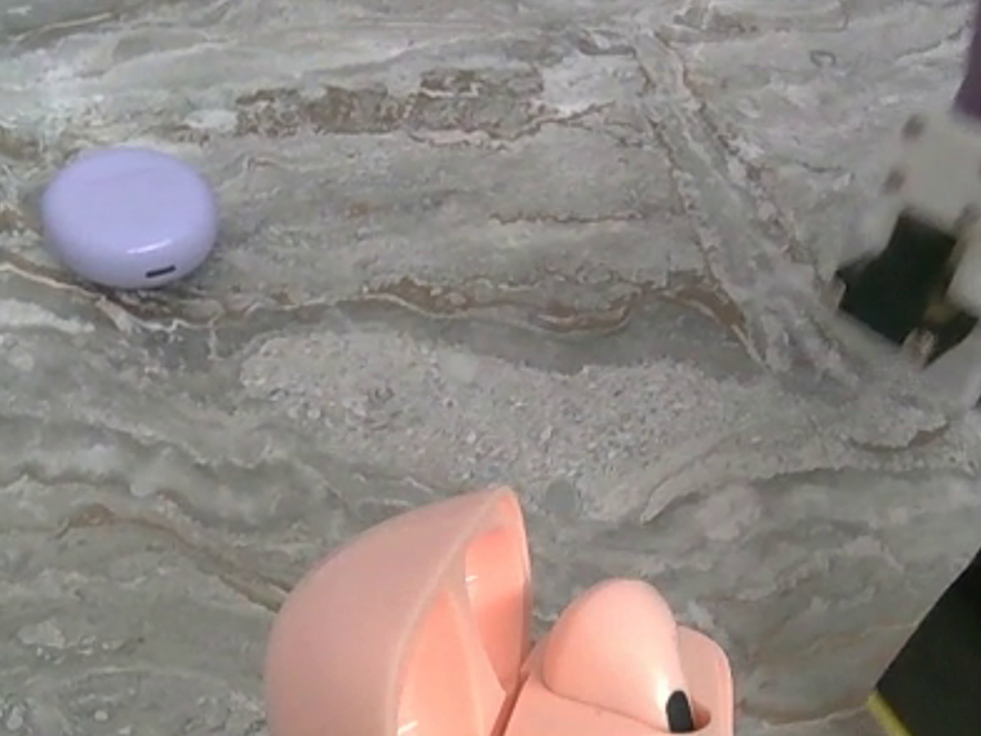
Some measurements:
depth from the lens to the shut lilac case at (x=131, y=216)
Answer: around 11.3 inches
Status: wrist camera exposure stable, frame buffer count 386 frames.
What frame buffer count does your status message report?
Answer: 386 frames
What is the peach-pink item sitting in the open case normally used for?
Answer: Listening to audio
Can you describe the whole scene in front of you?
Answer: I'm looking down at a grey surface with brown and pale stone-like veins. A rounded lilac case lies shut on the left, and a peach-pink case stands open at the bottom with an earbud inside. Something blurry, pale and dark is at the right edge.
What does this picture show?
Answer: It shows a closed lilac case and an open peach-pink earbud case on a grey, stone-patterned surface, with a blurry object at the right edge.
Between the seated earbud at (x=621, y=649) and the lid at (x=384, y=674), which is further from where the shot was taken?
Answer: the seated earbud
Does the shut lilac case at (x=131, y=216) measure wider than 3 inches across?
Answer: nope
